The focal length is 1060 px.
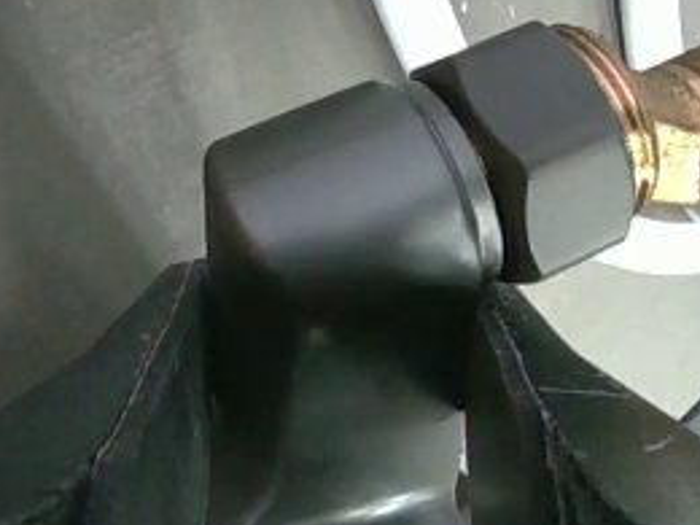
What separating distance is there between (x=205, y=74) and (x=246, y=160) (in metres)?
0.083

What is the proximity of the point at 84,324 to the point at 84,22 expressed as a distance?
5.6 cm

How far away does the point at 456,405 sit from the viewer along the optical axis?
0.136 meters

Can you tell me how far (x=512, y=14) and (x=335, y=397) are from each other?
5.55 inches

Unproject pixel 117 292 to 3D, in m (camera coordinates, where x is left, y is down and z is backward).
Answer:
(0.044, 0.005, -0.197)

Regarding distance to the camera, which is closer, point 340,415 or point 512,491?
point 512,491

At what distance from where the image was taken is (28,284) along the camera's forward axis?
0.605 ft

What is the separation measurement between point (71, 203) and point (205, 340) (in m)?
0.067

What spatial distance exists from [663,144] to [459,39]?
0.092 meters

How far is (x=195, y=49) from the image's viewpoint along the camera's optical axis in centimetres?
18.8

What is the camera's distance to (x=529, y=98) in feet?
0.381

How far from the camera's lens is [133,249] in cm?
19.6

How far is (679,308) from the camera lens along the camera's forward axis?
34.4 centimetres

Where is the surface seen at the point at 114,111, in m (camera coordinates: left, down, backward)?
(0.041, -0.026, -0.182)

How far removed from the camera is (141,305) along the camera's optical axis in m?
0.130

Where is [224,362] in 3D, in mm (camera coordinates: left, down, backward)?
(15, 12, -127)

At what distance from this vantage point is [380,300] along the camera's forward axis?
0.116 meters

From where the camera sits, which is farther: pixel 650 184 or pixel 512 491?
pixel 650 184

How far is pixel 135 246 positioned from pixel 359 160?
0.304 ft

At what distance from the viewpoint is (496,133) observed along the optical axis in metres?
0.114
